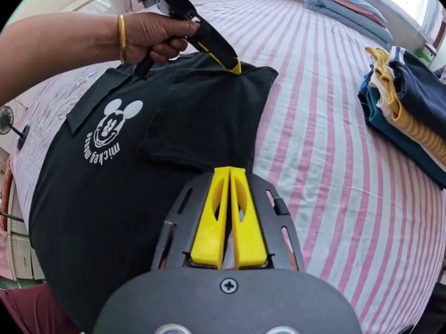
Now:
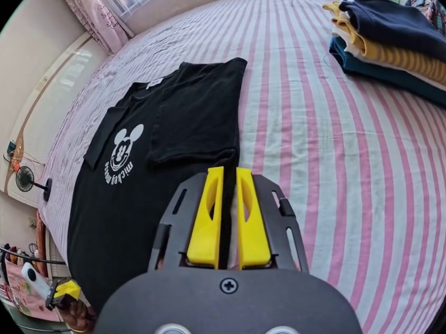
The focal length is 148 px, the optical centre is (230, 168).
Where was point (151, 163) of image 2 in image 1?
[143, 155]
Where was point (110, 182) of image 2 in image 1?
[88, 159]
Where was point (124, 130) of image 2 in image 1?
[119, 101]
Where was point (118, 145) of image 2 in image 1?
[107, 116]
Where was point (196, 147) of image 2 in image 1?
[203, 155]
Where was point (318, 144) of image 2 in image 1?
[328, 192]
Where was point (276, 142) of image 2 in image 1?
[290, 178]
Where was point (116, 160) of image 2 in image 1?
[102, 135]
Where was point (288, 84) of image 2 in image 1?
[314, 117]
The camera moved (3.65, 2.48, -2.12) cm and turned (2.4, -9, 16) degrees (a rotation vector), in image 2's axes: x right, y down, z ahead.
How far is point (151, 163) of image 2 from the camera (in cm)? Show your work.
Same point in image 1: (143, 155)
Lens distortion: too large to triangulate
Depth by eye ≈ 20.3 cm
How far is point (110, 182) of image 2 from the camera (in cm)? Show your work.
Same point in image 1: (88, 159)
Lens distortion: too large to triangulate
Depth by eye ≈ 22.8 cm
